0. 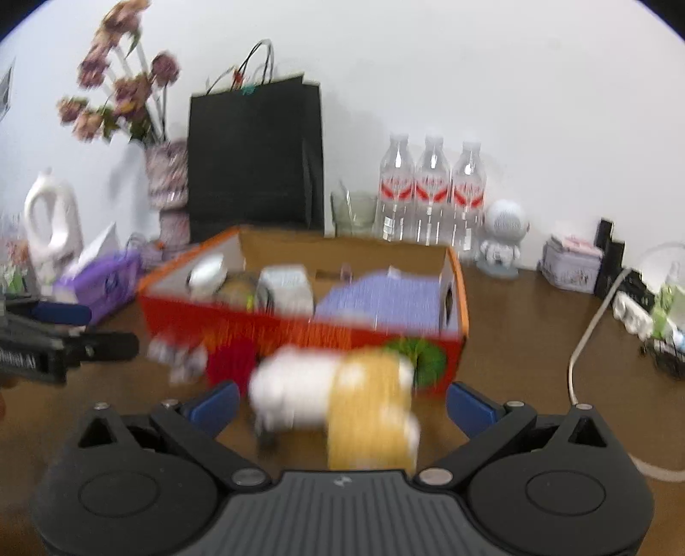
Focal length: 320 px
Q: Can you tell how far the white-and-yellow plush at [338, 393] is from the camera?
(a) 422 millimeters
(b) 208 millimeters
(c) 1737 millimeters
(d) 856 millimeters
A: b
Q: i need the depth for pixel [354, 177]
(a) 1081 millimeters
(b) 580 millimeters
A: b
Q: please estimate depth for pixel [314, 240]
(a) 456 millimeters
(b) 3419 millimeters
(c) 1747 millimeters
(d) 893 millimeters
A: a
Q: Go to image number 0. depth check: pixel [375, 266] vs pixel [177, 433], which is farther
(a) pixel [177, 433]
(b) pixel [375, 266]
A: b
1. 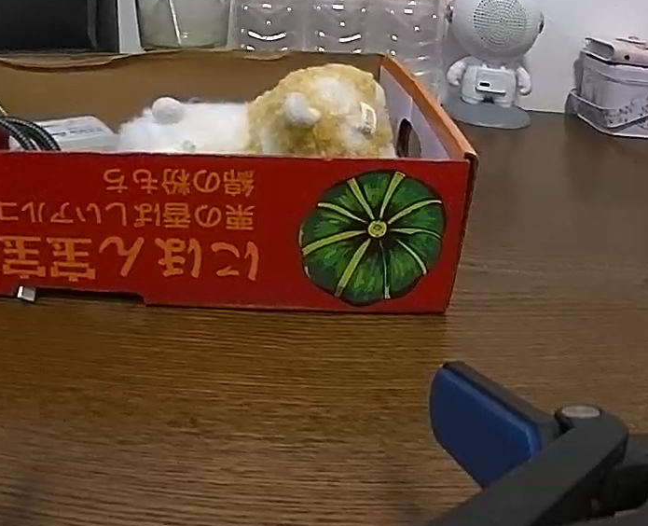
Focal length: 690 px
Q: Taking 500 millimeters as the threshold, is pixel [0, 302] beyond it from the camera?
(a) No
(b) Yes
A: a
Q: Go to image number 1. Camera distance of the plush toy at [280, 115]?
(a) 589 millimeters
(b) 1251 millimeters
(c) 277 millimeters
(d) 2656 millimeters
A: c
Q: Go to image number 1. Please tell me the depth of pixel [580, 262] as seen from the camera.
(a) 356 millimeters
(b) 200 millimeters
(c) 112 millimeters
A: a
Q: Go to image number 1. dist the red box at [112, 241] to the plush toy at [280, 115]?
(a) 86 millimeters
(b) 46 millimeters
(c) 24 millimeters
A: a
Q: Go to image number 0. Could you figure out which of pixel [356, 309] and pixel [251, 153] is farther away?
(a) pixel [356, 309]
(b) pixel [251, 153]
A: b
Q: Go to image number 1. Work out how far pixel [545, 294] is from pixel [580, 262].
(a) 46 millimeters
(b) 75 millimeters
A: a
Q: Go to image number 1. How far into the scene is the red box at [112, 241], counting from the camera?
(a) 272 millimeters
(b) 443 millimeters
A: a
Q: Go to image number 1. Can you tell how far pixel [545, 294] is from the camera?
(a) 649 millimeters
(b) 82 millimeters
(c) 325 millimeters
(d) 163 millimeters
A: c
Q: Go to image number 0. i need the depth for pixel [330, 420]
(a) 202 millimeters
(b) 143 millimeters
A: a
